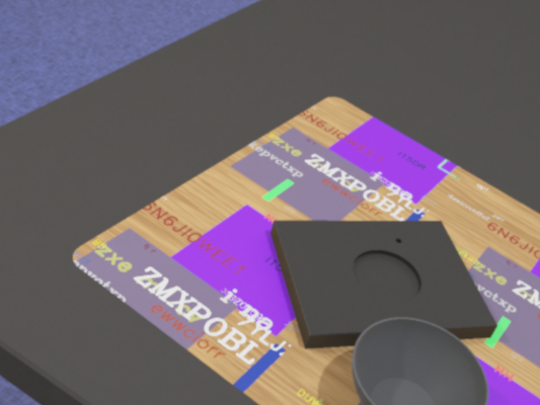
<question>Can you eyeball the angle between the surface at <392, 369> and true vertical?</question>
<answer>About 41°.</answer>
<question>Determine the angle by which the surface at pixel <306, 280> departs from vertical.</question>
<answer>About 90°.</answer>
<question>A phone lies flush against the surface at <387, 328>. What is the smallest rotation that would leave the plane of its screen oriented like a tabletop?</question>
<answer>About 74°.</answer>
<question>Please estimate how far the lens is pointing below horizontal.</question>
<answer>About 39°.</answer>
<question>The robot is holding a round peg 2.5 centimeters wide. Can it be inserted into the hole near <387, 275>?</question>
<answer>Yes.</answer>
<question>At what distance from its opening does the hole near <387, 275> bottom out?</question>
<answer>About 0.4 centimeters.</answer>
